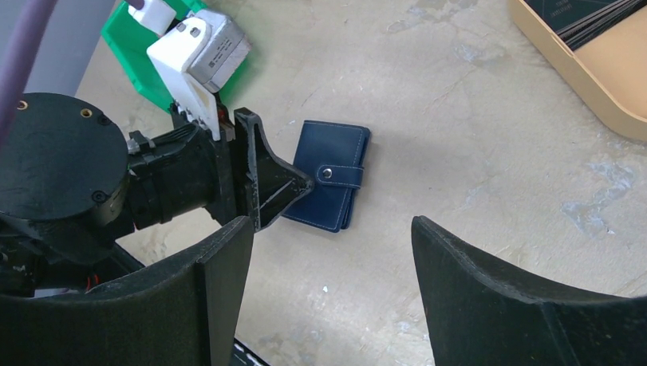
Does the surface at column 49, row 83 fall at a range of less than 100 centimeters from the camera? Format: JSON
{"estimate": true}
